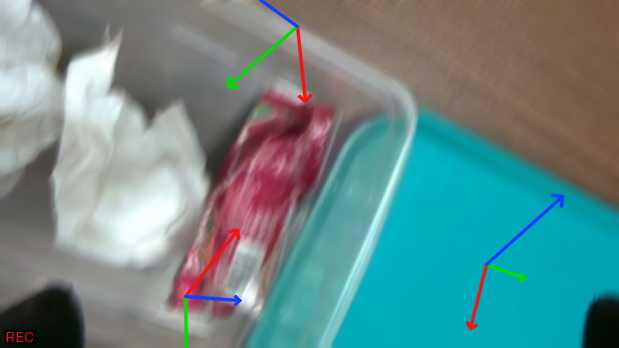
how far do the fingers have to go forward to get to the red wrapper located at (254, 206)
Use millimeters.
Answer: 180 mm.
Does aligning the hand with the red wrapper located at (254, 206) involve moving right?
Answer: No.
